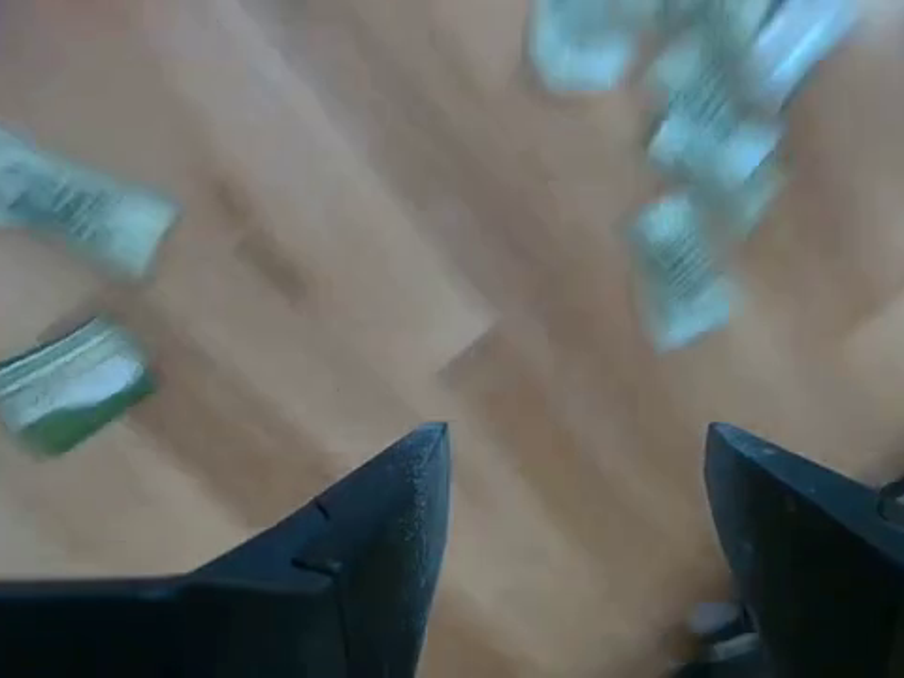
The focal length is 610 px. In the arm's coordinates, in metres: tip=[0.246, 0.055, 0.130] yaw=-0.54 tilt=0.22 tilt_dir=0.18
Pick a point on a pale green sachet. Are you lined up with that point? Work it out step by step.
Pale green sachet: at (38, 194)
Going straight down, the gripper lands at: (493, 310)
Gap right in the image: about -0.156 m
Gap up in the image: about 0.045 m
Image right, in the arm's axes = (cos(yaw), sin(yaw)) = (cos(-0.54), sin(-0.54)) = (0.858, -0.514)
Image up, in the arm's axes = (-sin(yaw), cos(yaw)) = (0.514, 0.858)
Move = gap right * image right + gap up * image up = -0.156 * (0.858, -0.514) + 0.045 * (0.514, 0.858) = (-0.111, 0.119) m
Target = tip + move = (0.246, 0.055) + (-0.111, 0.119) = (0.135, 0.174) m
Distance to move = sqrt((-0.111)^2 + 0.119^2) = 0.163 m
Lined up (within 0.02 m)? 0.163 >= 0.02, so no
